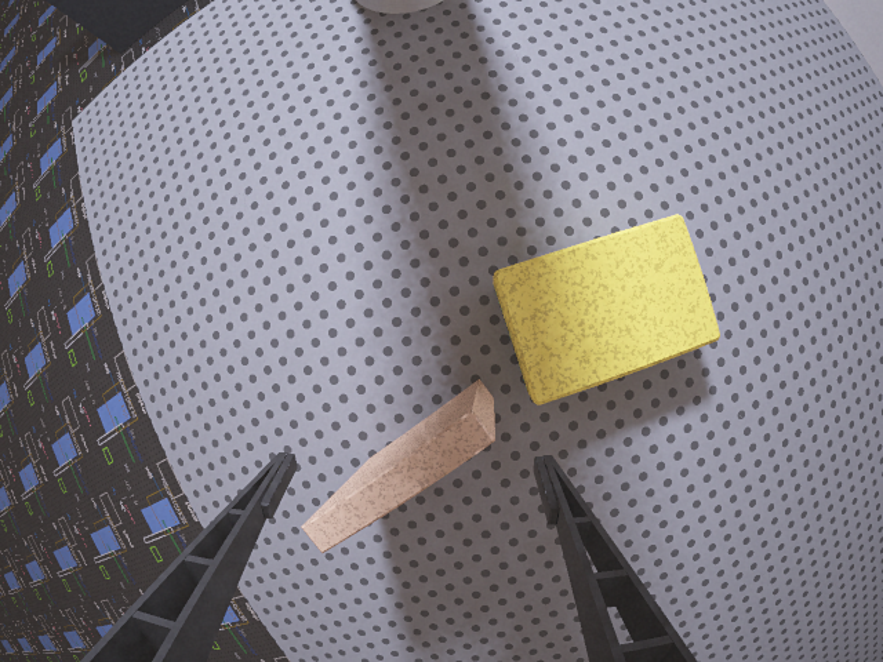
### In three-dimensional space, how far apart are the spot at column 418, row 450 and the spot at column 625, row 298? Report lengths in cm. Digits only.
13.1

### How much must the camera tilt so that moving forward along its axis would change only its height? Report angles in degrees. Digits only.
6

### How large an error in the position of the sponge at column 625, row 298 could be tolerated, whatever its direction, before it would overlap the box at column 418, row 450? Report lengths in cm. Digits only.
2.0

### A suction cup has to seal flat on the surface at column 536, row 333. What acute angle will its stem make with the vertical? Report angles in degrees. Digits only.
0

